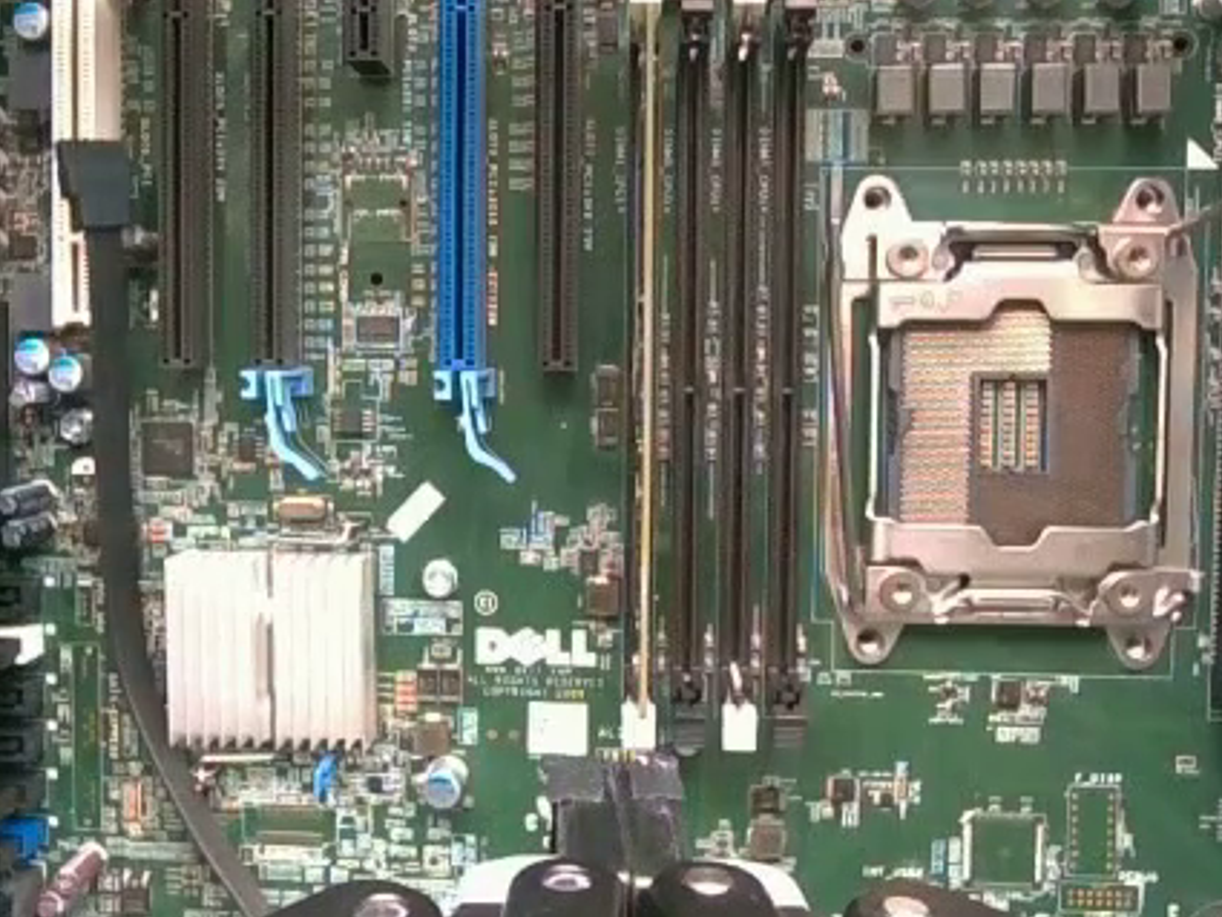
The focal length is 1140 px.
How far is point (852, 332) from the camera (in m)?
0.238
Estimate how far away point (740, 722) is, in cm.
22.8
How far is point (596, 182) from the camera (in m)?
0.244
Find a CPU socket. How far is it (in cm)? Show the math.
Location: (1013, 360)
Endpoints: (1012, 623), (1016, 224)
Span in the image = sqrt((1016 - 1012)^2 + (623 - 224)^2) = 399 px
Real span ≈ 8.3 cm
Depth = focal length * real span / span in the image = 1140 * 8.3 / 399 = 23.7 cm
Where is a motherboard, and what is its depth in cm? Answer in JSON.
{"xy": [711, 337], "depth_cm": 24.1}
